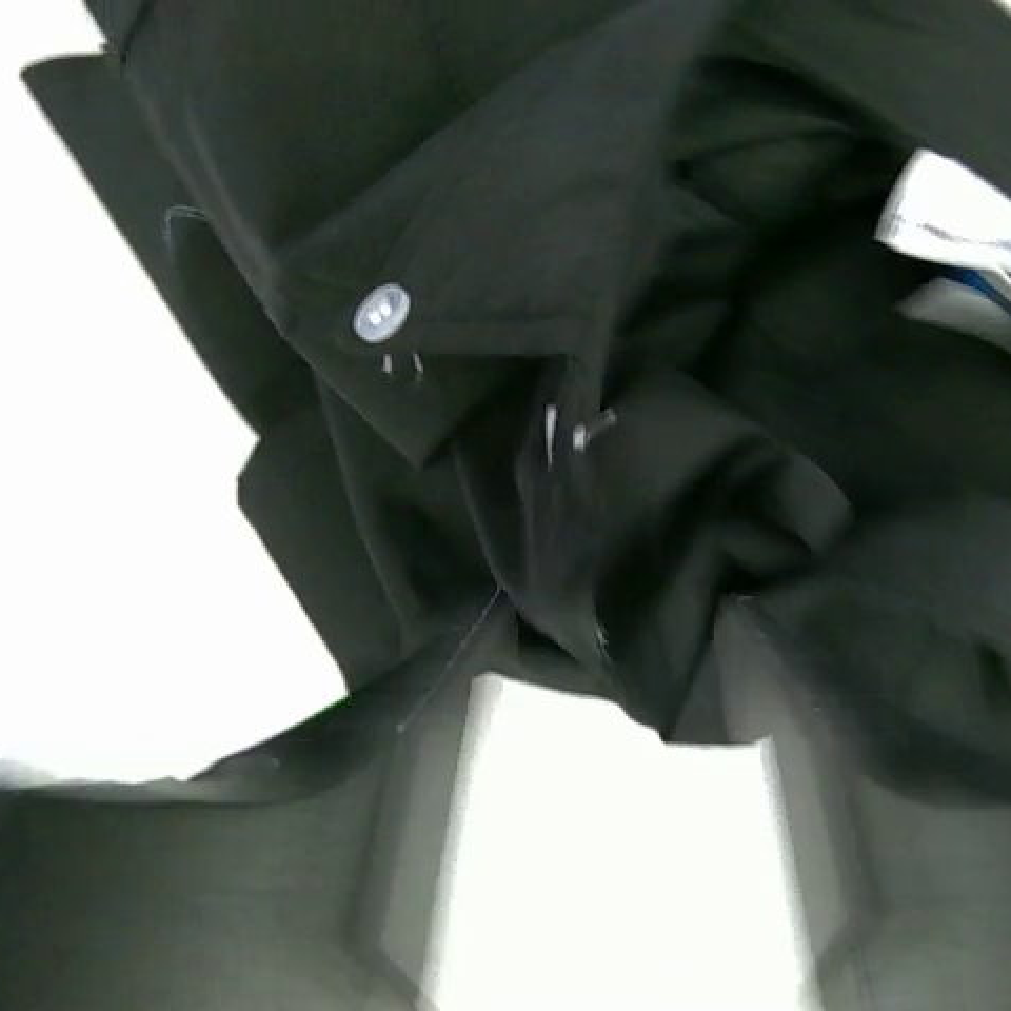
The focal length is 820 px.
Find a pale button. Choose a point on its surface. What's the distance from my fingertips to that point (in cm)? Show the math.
Where the fingertips would meet: at (618, 620), depth ≈ 14.9 cm
Pale button: at (382, 310), depth ≈ 16.9 cm
Forward = object depth − fingertip depth = 16.9 − 14.9 = 2.0 cm
Right of the fingertips ≈ -4.9 cm
Down from the fingertips ≈ -6.1 cm
Distance = √(forward² + right² + down²) = √(2.0² + (-4.9)² + (-6.1)²) = 8.1 cm
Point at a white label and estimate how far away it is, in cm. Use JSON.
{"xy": [963, 222], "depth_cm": 20.6}
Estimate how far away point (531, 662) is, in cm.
24.1
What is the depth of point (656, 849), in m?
0.29
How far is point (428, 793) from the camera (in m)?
0.09
